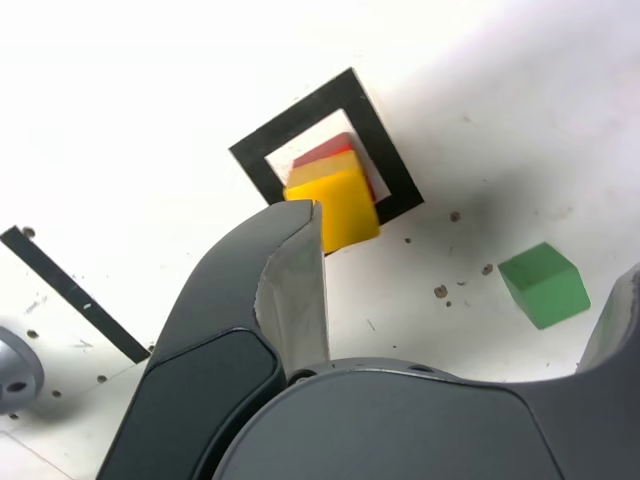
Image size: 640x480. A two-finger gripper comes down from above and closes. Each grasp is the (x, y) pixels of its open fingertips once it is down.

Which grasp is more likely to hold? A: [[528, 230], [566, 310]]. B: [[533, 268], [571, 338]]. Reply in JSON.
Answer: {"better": "A", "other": "finger_hits_object"}

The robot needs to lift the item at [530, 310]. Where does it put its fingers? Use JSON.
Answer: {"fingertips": [[496, 297], [575, 259]]}

